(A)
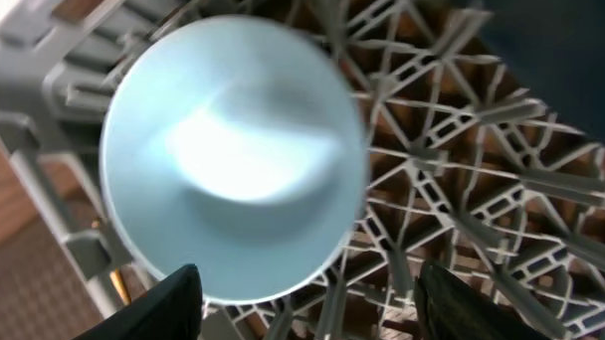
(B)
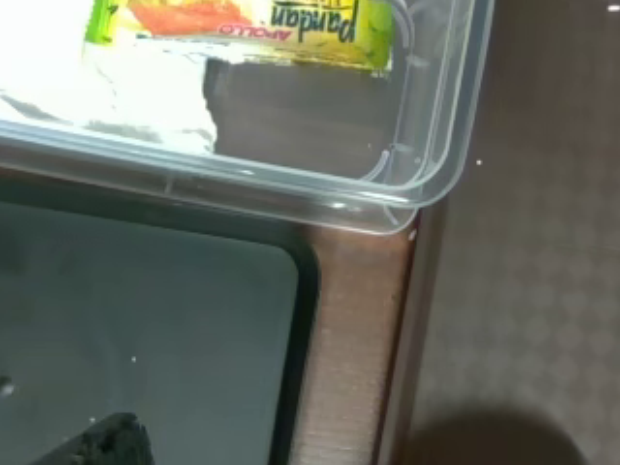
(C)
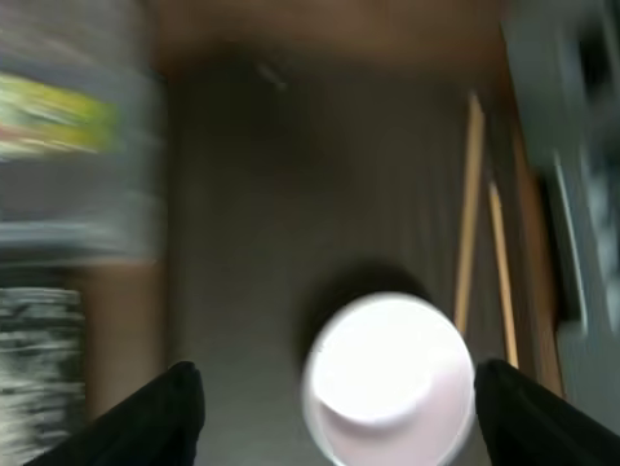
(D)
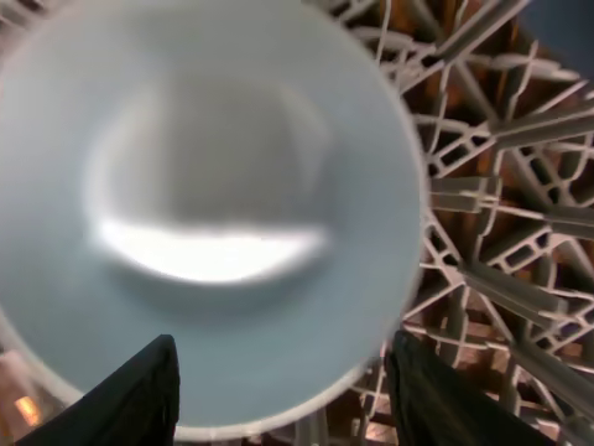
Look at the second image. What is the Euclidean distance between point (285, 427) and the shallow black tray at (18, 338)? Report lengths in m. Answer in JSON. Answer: {"answer_m": 0.131}
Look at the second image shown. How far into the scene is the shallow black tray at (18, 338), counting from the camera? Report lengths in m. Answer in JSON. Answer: {"answer_m": 0.311}
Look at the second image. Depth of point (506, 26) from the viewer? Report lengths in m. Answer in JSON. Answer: {"answer_m": 0.322}
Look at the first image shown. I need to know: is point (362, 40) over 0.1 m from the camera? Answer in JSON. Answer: {"answer": true}
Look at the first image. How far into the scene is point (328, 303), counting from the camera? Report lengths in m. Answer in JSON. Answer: {"answer_m": 0.221}
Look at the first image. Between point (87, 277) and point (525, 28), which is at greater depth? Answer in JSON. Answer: {"answer": "point (87, 277)"}
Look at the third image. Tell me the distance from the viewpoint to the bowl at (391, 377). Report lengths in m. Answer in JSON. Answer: {"answer_m": 0.326}
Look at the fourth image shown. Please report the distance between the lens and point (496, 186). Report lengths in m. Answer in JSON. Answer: {"answer_m": 0.214}
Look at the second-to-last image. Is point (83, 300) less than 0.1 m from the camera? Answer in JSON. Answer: {"answer": false}
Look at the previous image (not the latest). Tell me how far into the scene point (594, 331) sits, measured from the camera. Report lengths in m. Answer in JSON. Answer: {"answer_m": 0.330}
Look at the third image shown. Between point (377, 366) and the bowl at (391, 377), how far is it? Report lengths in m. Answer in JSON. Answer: {"answer_m": 0.015}
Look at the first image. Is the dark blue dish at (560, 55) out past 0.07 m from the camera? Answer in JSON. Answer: {"answer": true}
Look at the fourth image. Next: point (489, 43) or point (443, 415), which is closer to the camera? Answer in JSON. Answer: {"answer": "point (443, 415)"}
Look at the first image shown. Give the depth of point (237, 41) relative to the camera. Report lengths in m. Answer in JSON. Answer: {"answer_m": 0.144}
